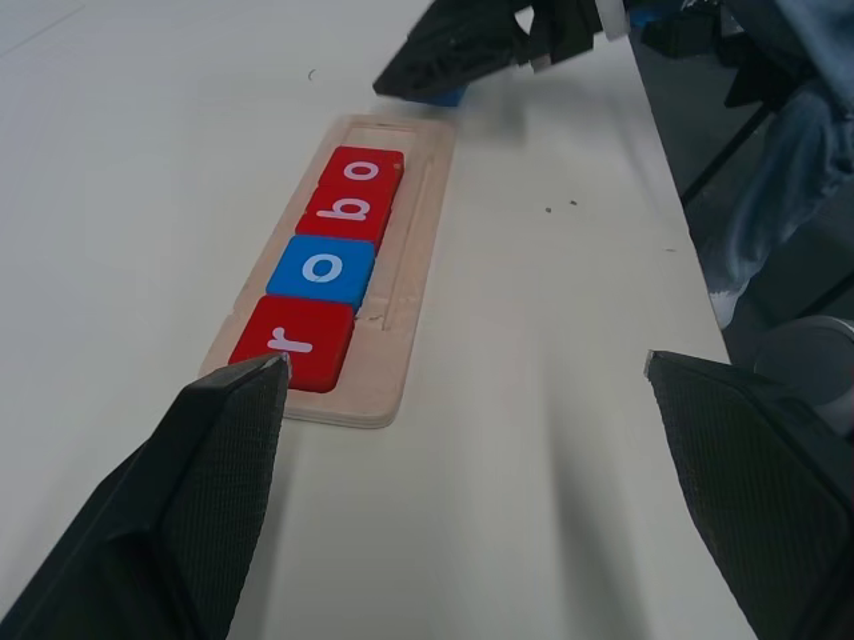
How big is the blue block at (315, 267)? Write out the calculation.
True size ≈ 3.5 cm
Edge pixels: (281, 261), (368, 277)
Apparent size = √((368 - 281)² + (277 - 261)²) = 88 px
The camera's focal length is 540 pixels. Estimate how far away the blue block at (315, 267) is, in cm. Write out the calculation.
Distance from the camera = focal length · true size / apparent size = 540 · 3.5 / 88 = 21.5 cm
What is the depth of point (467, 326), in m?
0.208
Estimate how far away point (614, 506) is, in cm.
16.3
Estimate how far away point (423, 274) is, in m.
0.220
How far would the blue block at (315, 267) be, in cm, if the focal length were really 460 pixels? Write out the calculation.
Distance from the camera = focal length · true size / apparent size = 460 · 3.5 / 88 = 18.3 cm
